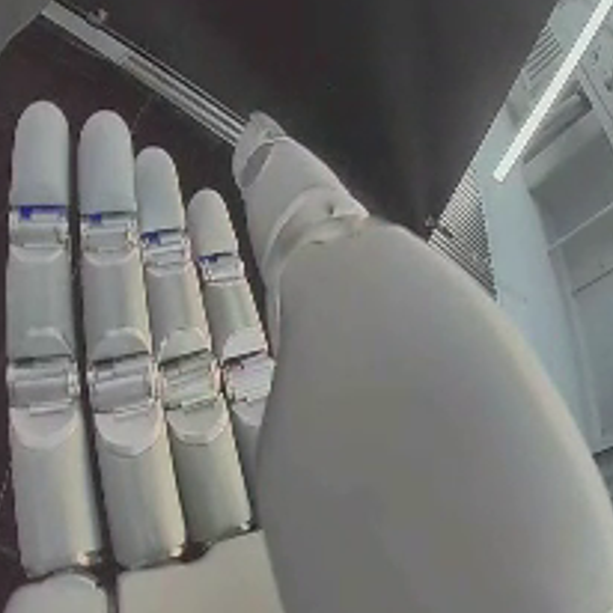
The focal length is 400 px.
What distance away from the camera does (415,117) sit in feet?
4.053

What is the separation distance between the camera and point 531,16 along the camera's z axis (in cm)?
110.3

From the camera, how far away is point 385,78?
1134mm

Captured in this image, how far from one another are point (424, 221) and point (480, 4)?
0.674 m

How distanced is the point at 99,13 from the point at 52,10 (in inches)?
5.22

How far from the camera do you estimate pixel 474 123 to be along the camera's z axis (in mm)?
1304

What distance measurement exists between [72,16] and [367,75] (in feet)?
2.758

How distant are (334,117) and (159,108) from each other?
0.520 meters

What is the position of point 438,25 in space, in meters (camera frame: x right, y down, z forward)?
(0.400, -0.688, 1.063)

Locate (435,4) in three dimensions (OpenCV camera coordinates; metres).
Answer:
(0.381, -0.722, 1.022)

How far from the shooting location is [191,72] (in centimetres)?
99.0

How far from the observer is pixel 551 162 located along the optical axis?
2.928 m

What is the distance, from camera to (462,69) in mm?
1171

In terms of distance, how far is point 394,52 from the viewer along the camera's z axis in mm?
1086

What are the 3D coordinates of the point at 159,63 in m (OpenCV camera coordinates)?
(-0.396, -0.511, 0.949)

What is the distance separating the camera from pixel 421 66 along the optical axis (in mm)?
1135
